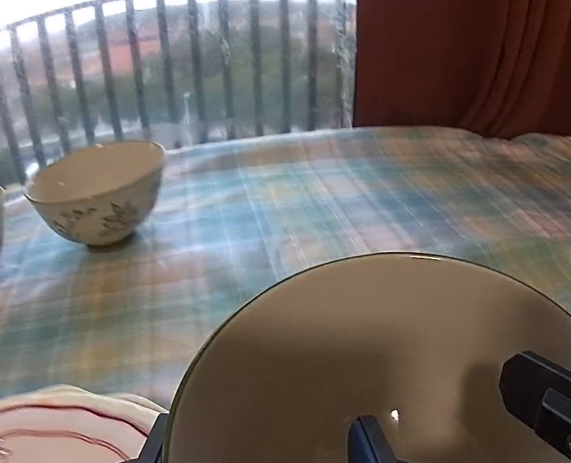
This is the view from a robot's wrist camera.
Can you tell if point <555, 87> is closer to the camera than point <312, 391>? no
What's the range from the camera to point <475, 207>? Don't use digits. forty-one centimetres
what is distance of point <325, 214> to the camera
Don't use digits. thirty-nine centimetres
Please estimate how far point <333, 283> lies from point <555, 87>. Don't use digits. sixty-three centimetres
